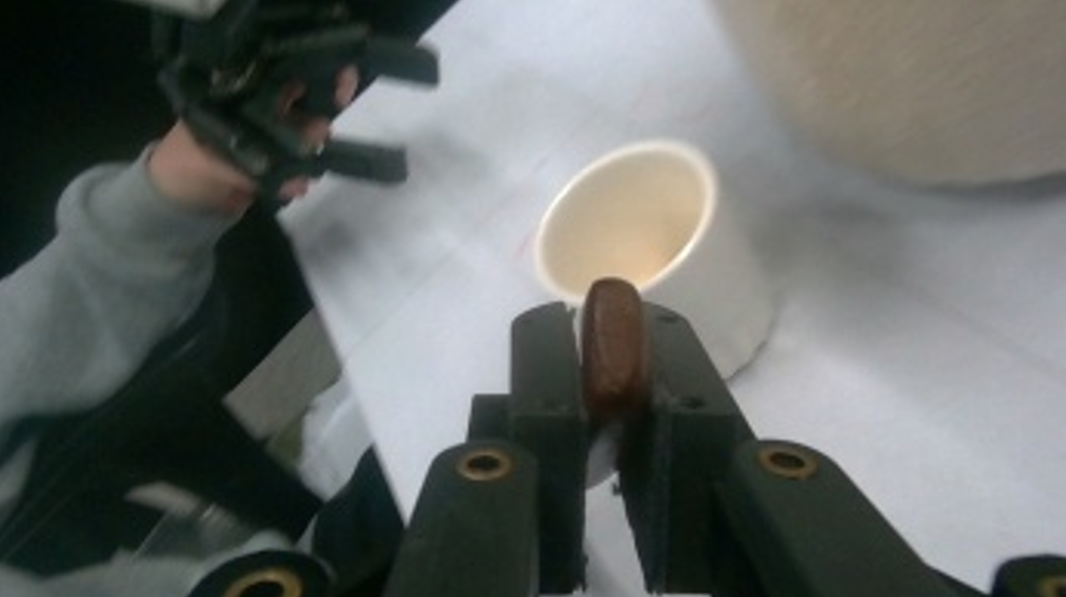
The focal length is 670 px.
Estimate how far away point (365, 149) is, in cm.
32.4
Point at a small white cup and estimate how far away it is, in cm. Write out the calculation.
Position in the image: (639, 223)
Edges: (561, 193), (768, 290)
Size in the image = √((768 - 561)² + (290 - 193)²) = 229 px
Actual size ≈ 7.7 cm
Depth = focal length · actual size / size in the image = 670 · 7.7 / 229 = 22.5 cm
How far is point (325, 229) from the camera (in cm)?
46.2
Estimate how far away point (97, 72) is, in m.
0.992
